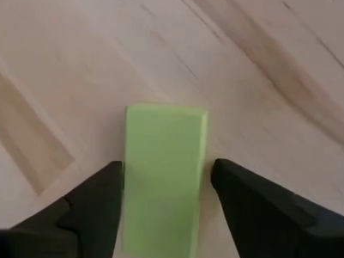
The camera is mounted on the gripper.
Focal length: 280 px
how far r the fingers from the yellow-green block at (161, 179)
0.6 in
